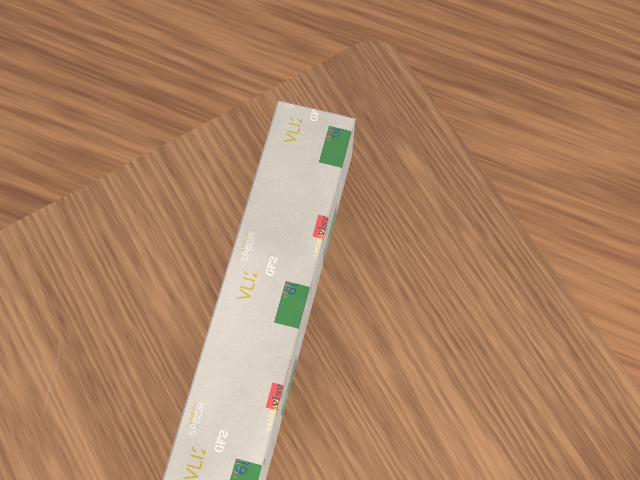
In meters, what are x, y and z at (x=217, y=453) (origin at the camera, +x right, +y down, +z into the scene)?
(-0.043, 0.090, 0.331)

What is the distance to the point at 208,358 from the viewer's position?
343 mm

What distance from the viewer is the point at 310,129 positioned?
0.377m

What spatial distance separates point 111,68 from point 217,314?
0.571ft

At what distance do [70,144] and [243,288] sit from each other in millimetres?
145

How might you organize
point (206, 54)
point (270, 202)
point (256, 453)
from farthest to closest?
1. point (206, 54)
2. point (270, 202)
3. point (256, 453)

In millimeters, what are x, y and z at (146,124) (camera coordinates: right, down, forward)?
(-95, -63, 430)

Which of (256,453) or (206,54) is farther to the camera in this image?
(206,54)

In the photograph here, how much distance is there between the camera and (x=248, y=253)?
1.174 ft

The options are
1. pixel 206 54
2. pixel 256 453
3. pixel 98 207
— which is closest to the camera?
pixel 256 453

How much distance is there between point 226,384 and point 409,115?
183mm

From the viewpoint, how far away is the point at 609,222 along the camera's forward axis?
41.3 centimetres

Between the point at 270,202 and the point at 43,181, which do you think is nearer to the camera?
the point at 270,202

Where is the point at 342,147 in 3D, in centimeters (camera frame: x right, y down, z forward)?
(1.1, -4.4, 37.4)

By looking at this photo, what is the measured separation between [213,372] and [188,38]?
0.204 metres

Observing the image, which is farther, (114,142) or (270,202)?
(114,142)

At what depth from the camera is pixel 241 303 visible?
1.150 feet

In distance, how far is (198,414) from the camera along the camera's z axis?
33.6 centimetres

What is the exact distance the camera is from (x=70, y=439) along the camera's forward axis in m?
0.377

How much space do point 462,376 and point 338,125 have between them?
13.7cm

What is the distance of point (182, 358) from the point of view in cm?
39.0

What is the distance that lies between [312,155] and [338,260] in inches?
2.42

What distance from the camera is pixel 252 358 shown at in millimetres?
343
